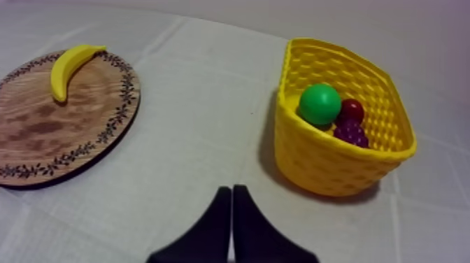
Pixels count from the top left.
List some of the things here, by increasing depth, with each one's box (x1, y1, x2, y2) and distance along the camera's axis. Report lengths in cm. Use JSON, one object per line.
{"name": "yellow basket", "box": [275, 38, 417, 197], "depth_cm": 27.2}
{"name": "round wooden board", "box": [0, 51, 140, 187], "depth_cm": 29.6}
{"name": "purple grape bunch", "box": [334, 119, 369, 148], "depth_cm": 35.0}
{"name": "yellow banana", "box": [50, 45, 106, 102], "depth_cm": 37.4}
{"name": "green ball", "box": [299, 84, 341, 125], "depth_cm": 37.7}
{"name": "red ball", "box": [336, 99, 364, 125], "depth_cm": 39.7}

